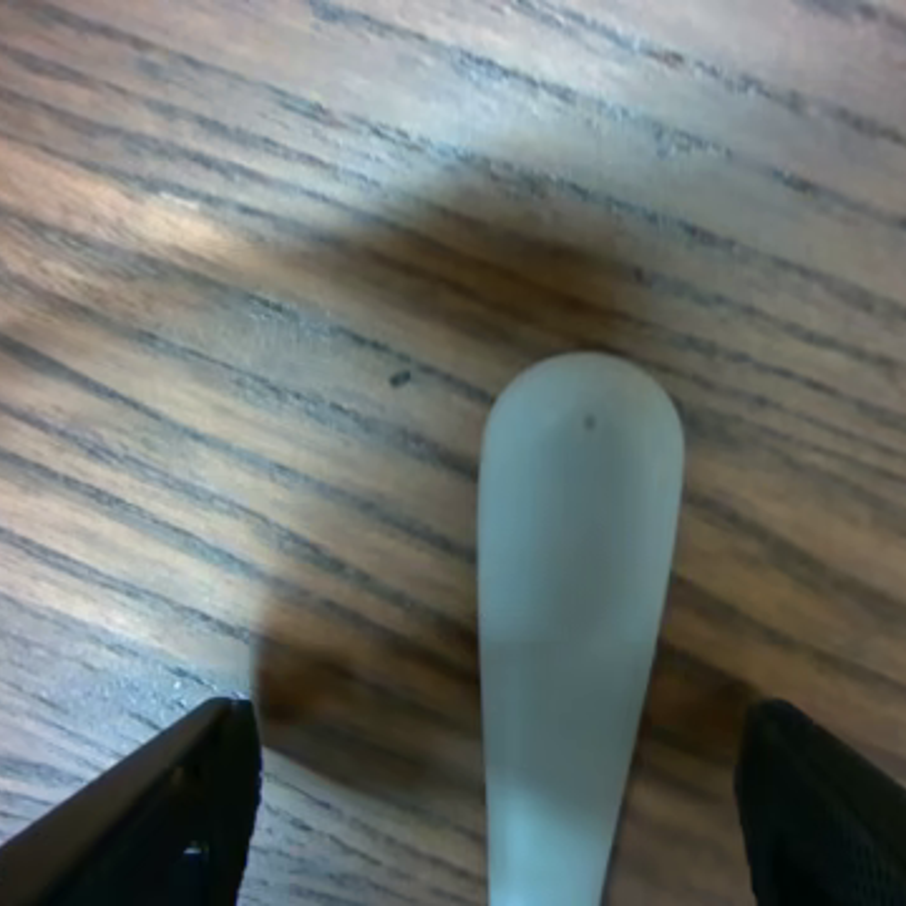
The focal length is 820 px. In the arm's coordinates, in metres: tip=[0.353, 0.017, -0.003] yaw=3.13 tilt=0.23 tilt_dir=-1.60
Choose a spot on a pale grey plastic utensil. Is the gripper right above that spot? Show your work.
Pale grey plastic utensil: at (582, 431)
Spot straight below the gripper: (482, 720)
Offset right in the picture ≈ 0.012 m
Offset up in the picture ≈ 0.036 m
Picture right, in the arm's axes = (cos(yaw), sin(yaw)) = (cos(3.13), sin(3.13)) = (-1.000, 0.012)
Picture up, in the arm's axes = (-sin(yaw), cos(yaw)) = (-0.012, -1.000)
Move = offset right × picture right + offset up × picture up = 0.012 × (-1.000, 0.012) + 0.036 × (-0.012, -1.000) = (-0.012, -0.036) m
Goal = tip + move = (0.353, 0.017) + (-0.012, -0.036) = (0.341, -0.019) m
Distance to move = √((-0.012)² + (-0.036)²) = 0.038 m
Lined up (within 0.02 m)? 0.038 ≥ 0.02, so no
